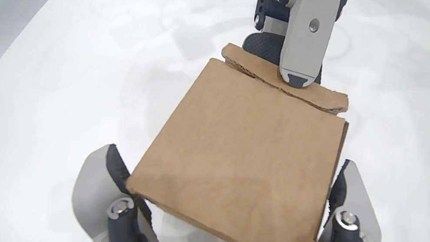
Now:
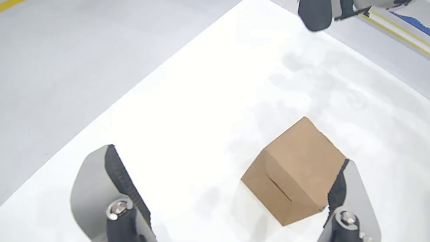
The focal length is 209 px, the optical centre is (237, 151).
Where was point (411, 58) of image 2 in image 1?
out of view
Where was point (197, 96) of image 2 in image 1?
[63, 82]
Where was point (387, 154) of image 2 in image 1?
[394, 73]
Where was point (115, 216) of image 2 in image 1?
on the gripper
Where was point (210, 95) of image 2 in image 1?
[86, 72]
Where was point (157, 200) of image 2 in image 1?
out of view
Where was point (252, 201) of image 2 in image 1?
[186, 233]
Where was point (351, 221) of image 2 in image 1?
on the gripper
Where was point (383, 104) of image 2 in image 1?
[372, 0]
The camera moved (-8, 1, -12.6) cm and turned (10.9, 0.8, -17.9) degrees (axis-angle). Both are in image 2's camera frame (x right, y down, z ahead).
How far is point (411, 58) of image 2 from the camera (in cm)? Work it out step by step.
In image 1: out of view, so can't triangulate
Estimated depth ≈ 212.8 cm
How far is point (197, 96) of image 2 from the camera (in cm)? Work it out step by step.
In image 1: (63, 82)
Lens distortion: too large to triangulate
Estimated depth ≈ 32.3 cm
